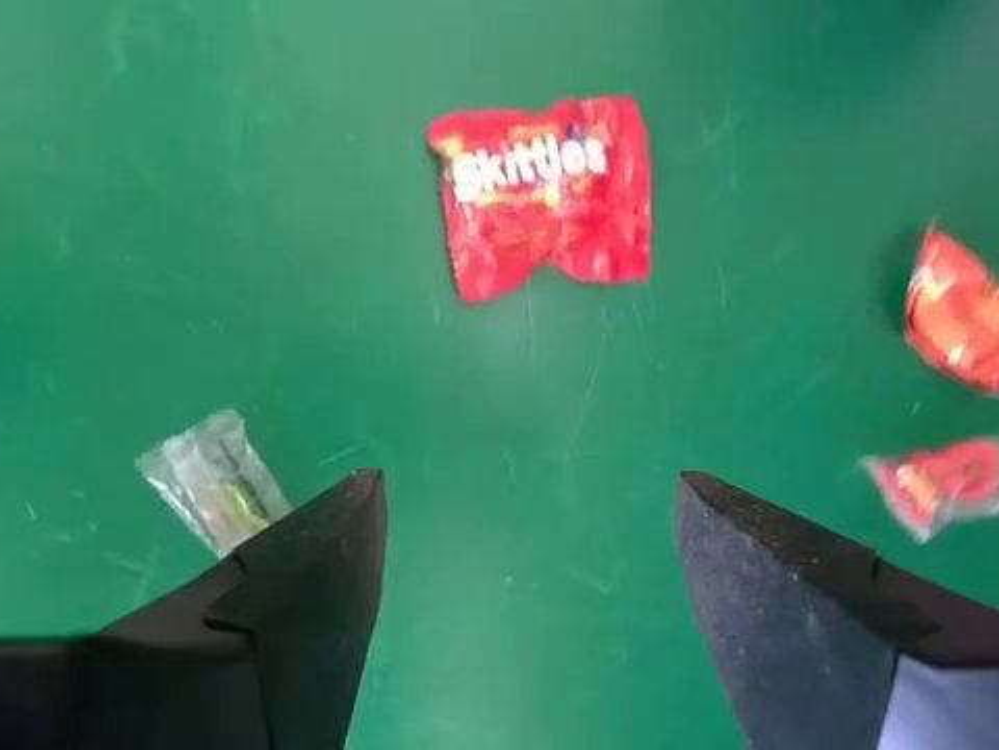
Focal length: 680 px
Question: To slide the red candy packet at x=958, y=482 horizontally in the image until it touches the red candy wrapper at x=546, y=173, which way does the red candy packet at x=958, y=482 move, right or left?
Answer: left

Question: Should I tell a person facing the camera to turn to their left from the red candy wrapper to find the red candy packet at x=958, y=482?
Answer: yes

